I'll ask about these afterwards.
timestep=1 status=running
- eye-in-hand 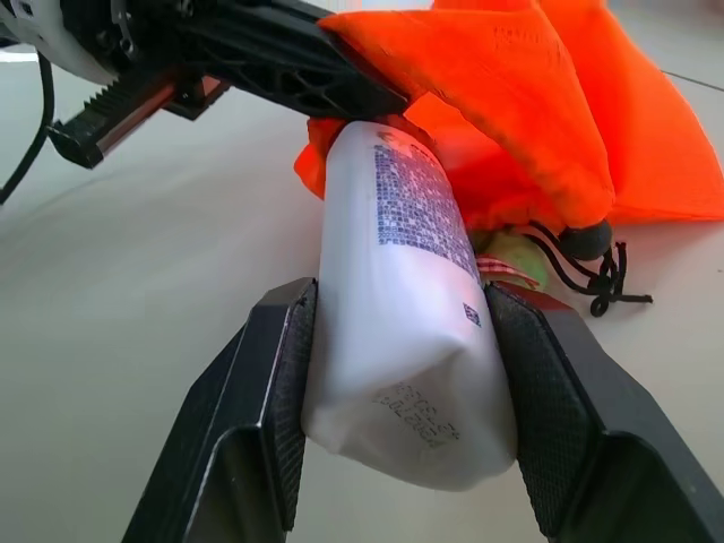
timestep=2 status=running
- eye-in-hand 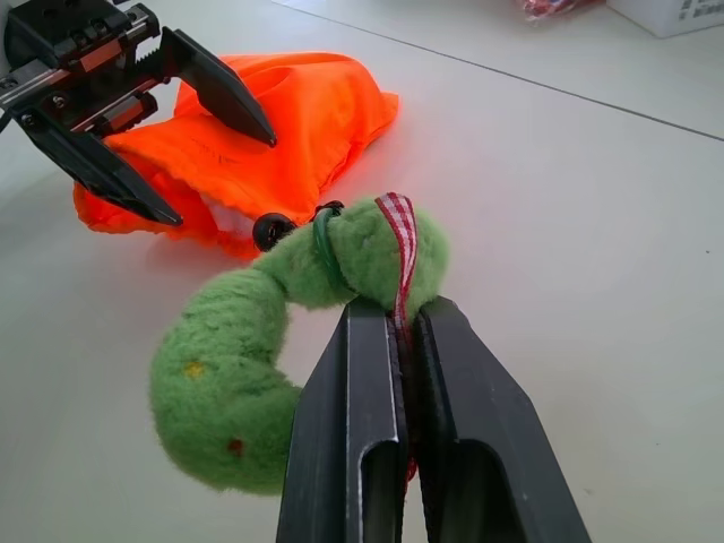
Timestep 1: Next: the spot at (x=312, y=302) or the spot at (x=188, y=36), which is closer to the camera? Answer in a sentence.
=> Checking the spot at (x=312, y=302) against the spot at (x=188, y=36), the one with less depth is the spot at (x=312, y=302).
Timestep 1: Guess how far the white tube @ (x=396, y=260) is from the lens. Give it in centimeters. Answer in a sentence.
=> The z-distance from the camera to the white tube @ (x=396, y=260) is 8.4 centimeters.
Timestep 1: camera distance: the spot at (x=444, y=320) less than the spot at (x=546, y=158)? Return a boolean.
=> true
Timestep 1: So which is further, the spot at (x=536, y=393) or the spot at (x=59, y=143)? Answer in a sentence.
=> Of the spot at (x=536, y=393) and the spot at (x=59, y=143), the one with the larger depth is the spot at (x=59, y=143).
